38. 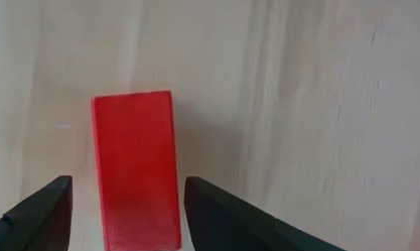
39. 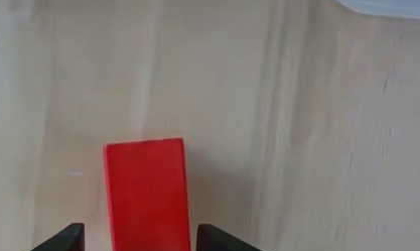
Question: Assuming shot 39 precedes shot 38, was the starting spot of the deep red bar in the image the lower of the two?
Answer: yes

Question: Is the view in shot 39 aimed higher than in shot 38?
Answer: yes

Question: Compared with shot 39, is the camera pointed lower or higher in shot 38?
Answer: lower

